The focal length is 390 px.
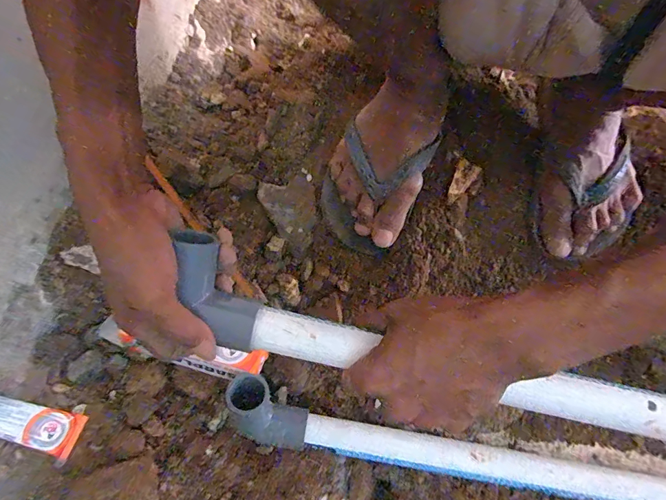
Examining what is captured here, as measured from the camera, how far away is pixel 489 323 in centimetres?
44.1

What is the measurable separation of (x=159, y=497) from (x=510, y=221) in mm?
455

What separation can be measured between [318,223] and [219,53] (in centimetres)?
42.3

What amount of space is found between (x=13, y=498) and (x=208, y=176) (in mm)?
378

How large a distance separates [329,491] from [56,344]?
322 mm

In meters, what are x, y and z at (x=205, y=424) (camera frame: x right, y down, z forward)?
(-0.133, 0.180, 0.394)

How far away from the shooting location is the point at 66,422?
0.368 metres

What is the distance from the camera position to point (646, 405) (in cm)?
27.6

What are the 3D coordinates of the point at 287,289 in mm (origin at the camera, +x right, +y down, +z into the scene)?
(-50, 43, 420)

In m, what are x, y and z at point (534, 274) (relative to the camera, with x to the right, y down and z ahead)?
(0.222, 0.027, 0.437)

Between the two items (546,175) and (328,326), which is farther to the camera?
(546,175)

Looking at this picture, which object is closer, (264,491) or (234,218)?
(264,491)

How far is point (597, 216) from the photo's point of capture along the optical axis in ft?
1.361

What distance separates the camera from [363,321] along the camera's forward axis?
0.418 m

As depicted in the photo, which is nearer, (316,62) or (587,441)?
(587,441)

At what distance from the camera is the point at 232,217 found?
0.453 metres

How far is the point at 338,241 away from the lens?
44.2 cm

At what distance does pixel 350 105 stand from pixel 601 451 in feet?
1.516

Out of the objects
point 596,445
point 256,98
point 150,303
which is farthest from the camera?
point 256,98

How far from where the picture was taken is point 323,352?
27.2 centimetres

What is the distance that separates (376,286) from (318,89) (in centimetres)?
26.4

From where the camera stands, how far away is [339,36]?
0.686m

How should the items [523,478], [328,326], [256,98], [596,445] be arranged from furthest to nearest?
[256,98] > [596,445] > [523,478] > [328,326]
